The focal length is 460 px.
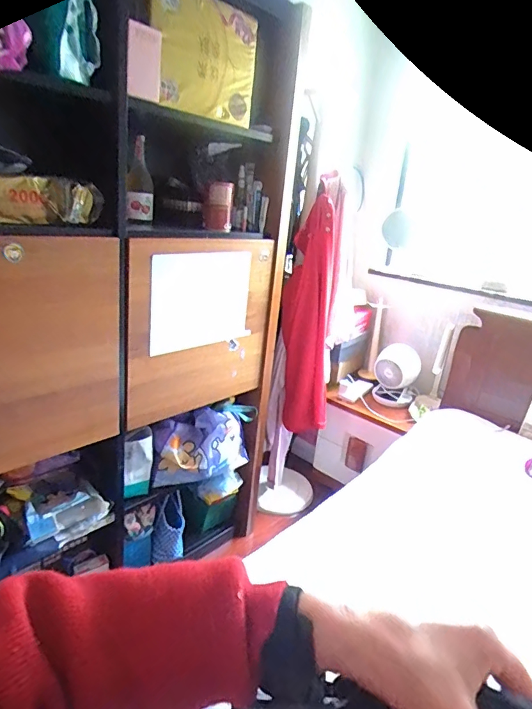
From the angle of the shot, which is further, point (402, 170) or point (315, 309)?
point (402, 170)

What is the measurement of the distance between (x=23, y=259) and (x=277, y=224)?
2.907ft

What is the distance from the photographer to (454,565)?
136.1 centimetres

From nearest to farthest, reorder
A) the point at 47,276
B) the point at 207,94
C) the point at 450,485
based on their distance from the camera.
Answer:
the point at 47,276, the point at 207,94, the point at 450,485

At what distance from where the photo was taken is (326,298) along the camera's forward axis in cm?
199.9

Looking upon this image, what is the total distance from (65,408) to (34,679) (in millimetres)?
1087

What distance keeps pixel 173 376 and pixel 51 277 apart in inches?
20.17

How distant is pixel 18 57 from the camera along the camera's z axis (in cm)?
85.0

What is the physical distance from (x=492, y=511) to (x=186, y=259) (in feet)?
4.29

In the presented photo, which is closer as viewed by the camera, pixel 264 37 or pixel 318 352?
pixel 264 37

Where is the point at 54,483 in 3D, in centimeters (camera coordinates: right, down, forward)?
(-69.6, 42.7, 151.8)

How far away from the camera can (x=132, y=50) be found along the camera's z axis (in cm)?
108.2

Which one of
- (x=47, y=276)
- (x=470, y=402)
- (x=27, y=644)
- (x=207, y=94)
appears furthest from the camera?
(x=470, y=402)

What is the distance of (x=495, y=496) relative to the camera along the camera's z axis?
5.283 feet

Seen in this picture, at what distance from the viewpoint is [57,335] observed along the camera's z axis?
3.946 feet

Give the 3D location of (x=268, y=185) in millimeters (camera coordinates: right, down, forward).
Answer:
(10, -613, 1670)

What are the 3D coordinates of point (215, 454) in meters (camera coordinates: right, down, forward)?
(-0.192, 0.378, 1.739)

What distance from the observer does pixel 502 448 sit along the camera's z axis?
184.0cm

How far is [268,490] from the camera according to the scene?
8.063ft

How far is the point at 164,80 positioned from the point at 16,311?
71.3 cm

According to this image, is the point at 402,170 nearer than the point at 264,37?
No

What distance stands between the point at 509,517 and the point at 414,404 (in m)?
0.94

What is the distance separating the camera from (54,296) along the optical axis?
1168mm
